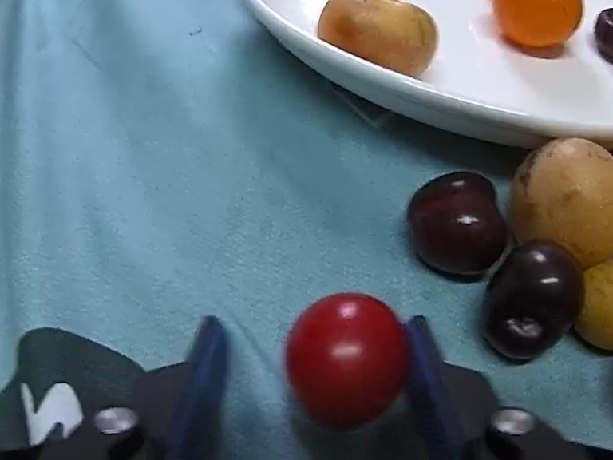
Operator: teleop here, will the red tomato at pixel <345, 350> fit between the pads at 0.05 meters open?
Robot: Yes.
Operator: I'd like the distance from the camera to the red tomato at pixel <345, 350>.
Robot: 0.100 meters.
